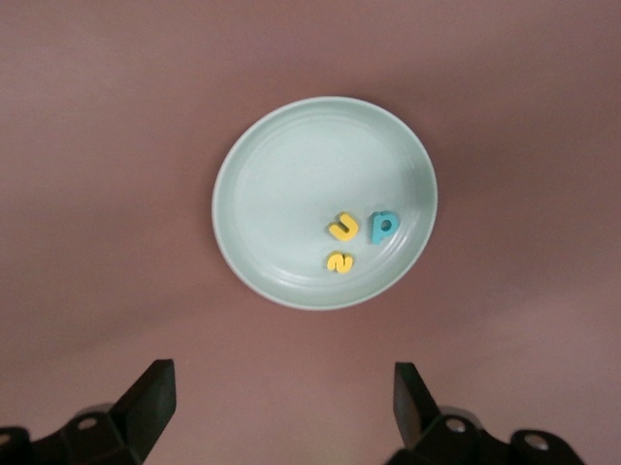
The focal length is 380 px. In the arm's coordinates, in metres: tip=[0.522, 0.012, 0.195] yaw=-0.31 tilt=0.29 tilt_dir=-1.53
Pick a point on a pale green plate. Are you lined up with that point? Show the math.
Pale green plate: at (324, 157)
Where the gripper would land: (276, 217)
Offset right in the picture ≈ 0.045 m
Offset up in the picture ≈ 0.054 m
Picture right, in the arm's axes = (cos(yaw), sin(yaw)) = (cos(-0.31), sin(-0.31)) = (0.952, -0.305)
Picture up, in the arm's axes = (-sin(yaw), cos(yaw)) = (0.305, 0.952)
Move = offset right × picture right + offset up × picture up = 0.045 × (0.952, -0.305) + 0.054 × (0.305, 0.952) = (0.059, 0.038) m
New position = tip + move = (0.522, 0.012) + (0.059, 0.038) = (0.581, 0.050) m
Length of the move = √(0.059² + 0.038²) = 0.070 m
Lined up (within 0.02 m)? 0.070 ≥ 0.02, so no
